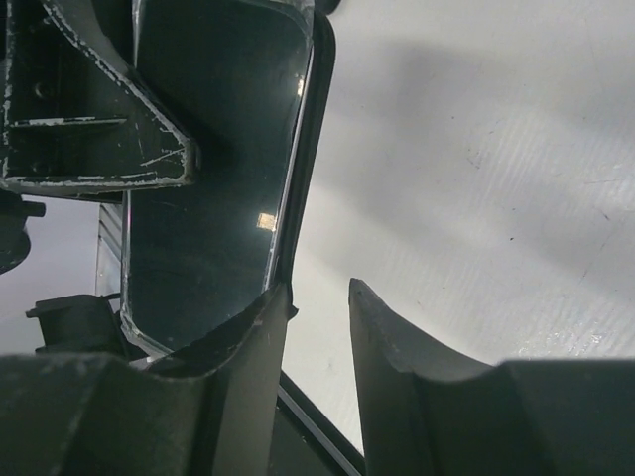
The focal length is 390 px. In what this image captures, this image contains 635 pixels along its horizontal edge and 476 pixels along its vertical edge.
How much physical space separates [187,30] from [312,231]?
0.199 meters

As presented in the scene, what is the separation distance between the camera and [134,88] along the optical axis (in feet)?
0.421

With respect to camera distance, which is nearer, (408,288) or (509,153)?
(509,153)

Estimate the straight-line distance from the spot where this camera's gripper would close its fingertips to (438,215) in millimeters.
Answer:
120

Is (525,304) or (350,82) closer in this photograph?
(525,304)

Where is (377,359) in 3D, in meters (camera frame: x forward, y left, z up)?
(0.078, -0.012, -0.024)

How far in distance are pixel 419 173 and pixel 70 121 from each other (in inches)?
7.30

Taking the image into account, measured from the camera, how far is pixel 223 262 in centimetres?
15.0

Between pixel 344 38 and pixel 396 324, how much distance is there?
0.243 meters

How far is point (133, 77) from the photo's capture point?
134 millimetres

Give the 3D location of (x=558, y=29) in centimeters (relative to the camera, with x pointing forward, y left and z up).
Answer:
(18.4, -11.5, 10.3)

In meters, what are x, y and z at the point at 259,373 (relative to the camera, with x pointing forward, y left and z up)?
(0.084, 0.013, -0.028)

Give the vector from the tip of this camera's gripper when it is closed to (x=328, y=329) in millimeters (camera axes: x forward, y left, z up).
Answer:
(163, -10, -52)

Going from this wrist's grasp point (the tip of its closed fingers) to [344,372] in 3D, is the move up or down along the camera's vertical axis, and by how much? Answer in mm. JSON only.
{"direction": "down", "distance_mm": 84}

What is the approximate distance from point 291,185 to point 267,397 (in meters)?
0.069

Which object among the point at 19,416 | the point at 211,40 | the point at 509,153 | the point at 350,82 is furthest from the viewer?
the point at 350,82

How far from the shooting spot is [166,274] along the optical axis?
16.0cm

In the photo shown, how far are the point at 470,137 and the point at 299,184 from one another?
5.19 inches

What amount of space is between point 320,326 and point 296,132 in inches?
8.55

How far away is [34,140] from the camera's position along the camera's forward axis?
0.467ft

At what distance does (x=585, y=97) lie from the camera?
0.587 feet

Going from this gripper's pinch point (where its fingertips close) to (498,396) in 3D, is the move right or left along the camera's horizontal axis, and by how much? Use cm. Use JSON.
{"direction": "right", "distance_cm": 1.6}

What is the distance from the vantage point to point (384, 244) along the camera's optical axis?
267mm

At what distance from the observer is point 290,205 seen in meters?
0.135

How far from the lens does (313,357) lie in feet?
1.075

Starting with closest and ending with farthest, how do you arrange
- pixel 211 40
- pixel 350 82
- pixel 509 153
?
pixel 211 40
pixel 509 153
pixel 350 82

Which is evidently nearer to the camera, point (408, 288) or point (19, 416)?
point (19, 416)
